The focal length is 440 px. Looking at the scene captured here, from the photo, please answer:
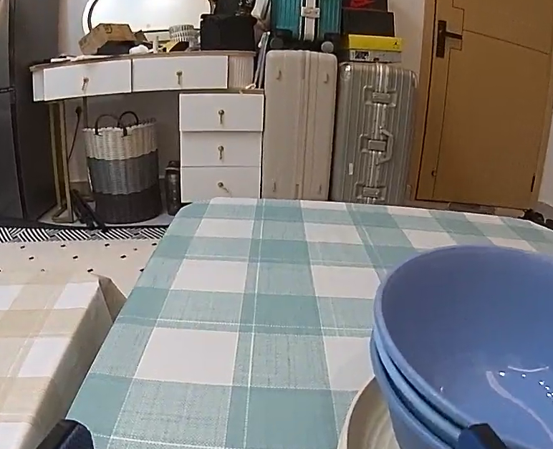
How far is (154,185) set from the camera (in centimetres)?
231.4

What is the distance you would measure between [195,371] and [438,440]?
0.26m

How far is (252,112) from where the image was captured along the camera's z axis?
6.893ft

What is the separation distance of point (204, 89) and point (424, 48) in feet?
4.88

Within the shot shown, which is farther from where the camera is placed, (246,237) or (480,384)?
(246,237)

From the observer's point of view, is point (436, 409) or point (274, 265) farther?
point (274, 265)

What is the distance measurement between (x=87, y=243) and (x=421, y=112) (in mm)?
2186

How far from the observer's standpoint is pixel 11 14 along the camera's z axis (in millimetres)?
1752

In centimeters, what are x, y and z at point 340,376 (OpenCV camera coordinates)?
(5.8, 13.5, 37.3)

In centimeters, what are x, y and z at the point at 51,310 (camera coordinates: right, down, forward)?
(-36.5, 12.8, 63.5)

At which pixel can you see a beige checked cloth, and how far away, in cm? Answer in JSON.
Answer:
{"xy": [26, 336], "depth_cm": 56.2}

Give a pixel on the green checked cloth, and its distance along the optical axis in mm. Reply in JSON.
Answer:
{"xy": [255, 306], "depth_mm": 483}

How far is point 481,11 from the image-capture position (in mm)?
2515

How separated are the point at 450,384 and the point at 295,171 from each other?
6.506 ft

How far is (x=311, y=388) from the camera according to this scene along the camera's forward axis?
35.5cm

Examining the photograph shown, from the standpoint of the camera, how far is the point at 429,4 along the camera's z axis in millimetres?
2490

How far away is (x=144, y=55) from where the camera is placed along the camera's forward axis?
197.7 centimetres

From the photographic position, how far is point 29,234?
6.842ft

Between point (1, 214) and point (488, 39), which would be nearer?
point (1, 214)
